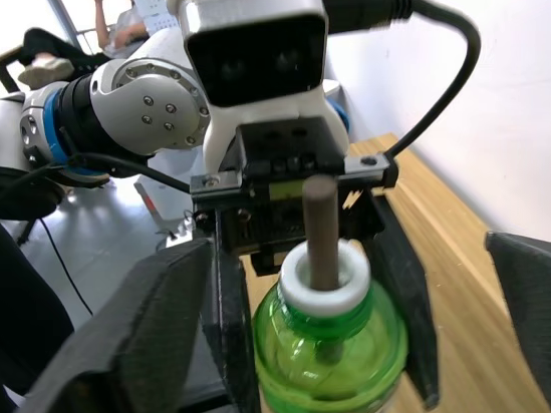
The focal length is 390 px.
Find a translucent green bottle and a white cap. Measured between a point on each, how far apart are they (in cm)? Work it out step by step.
Translucent green bottle: pixel (330, 348), depth ~ 9.9 cm
White cap: pixel (339, 302), depth ~ 9.1 cm
Difference in the image plane ~ 1.4 cm
Depth difference = 9.9 - 9.1 = 0.8 cm
Distance = sqrt(difference in the image plane**2 + depth difference**2) = sqrt(1.4**2 + 0.8**2) = 1.6 cm
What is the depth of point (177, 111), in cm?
21.7
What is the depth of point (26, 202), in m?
0.26
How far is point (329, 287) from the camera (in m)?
0.09
